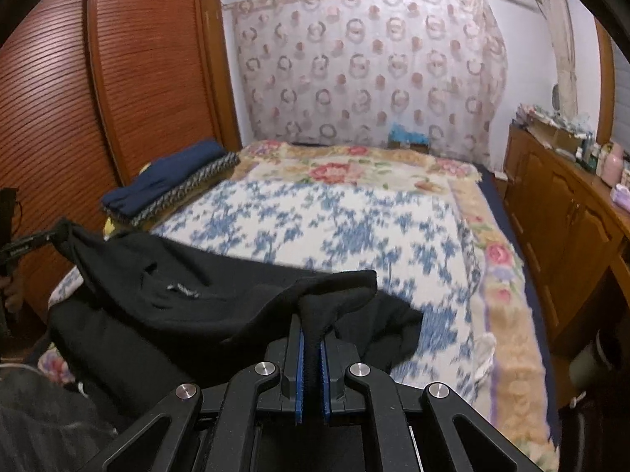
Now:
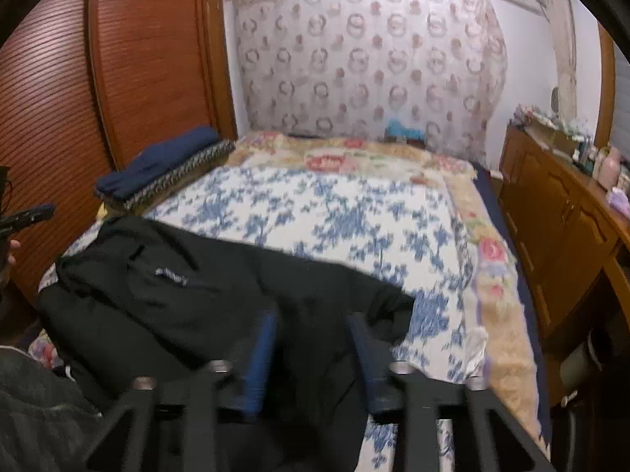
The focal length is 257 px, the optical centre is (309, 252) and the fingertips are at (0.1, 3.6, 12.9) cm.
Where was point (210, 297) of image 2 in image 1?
[223, 315]
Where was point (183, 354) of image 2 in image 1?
[194, 370]
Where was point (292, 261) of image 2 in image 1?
[302, 279]
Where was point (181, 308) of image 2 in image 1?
[194, 321]
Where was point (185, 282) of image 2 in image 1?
[197, 296]
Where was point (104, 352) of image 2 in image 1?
[119, 367]
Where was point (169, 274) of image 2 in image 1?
[181, 288]
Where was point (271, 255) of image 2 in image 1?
[281, 271]
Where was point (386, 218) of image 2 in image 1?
[393, 231]
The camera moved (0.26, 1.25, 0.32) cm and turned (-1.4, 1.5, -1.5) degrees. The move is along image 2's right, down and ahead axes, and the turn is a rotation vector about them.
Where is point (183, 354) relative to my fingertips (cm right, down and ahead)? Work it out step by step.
In image 1: (194, 370)
Lens distortion: too large to triangulate
Depth ≈ 19.6 cm
Right of the camera ≈ -11.2 cm
Down from the camera ≈ 9.2 cm
Offset = (right, down, depth) - fingertips = (-11.2, 9.2, 19.6) - (0.1, 3.6, 12.9) = (-11.3, 5.6, 6.7) cm
Is that point where the fingertips would close? no
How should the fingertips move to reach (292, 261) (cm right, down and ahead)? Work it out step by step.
In image 1: (302, 279)
Lens distortion: small
Corrected for the turn = (302, 279) rotated by (1.4, -1.5, 1.5) degrees = (295, 272)
Parallax in y = 272 - 261 = 11 px
Pixels from centre = 272 - 252 = 20 px
Depth = (focal length · move down - pixels from centre · move ahead) / parallax = (257 · 1.25 - 20 · 0.32) / 11 = (321.25 - 6.4) / 11 = 314.85 / 11 = 28.6 cm
Right of the camera = (x - centre x) · depth / focal length = (292 - 309) · 28.6 / 257 = -1.9 cm
Down from the camera = (y - centre y) · depth / focal length = (261 - 252) · 28.6 / 257 = 1.0 cm
Offset = (right, down, depth) - fingertips = (-1.9, 1.0, 28.6) - (0.1, 3.6, 12.9) = (-2.0, -2.6, 15.7) cm
Is that point where the fingertips would close? no
